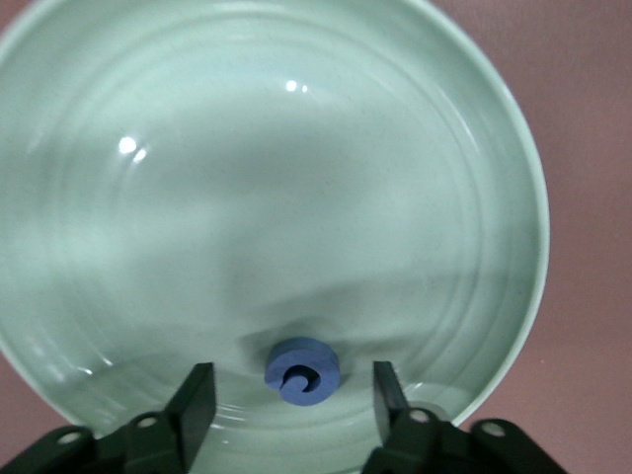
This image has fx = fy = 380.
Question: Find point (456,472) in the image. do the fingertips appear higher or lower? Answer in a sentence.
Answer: In the image, the fingertips appear higher than point (456,472).

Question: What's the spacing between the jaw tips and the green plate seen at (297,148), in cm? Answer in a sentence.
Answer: The green plate seen at (297,148) lies roughly 9.6 centimeters from the fingertips.

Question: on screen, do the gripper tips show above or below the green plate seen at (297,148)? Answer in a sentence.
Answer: In the shot, the gripper tips are below the green plate seen at (297,148).

